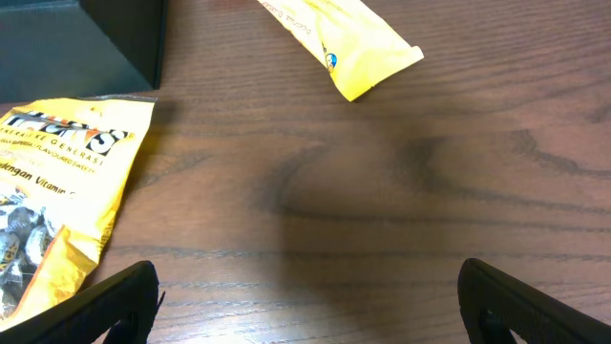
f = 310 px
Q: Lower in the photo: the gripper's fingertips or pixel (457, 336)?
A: Pixel (457, 336)
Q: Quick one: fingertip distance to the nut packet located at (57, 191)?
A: About 6.4 inches
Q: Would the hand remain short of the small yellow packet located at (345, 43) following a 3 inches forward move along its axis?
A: Yes
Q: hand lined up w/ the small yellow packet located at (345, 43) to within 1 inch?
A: No
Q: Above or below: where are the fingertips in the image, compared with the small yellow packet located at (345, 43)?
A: Below
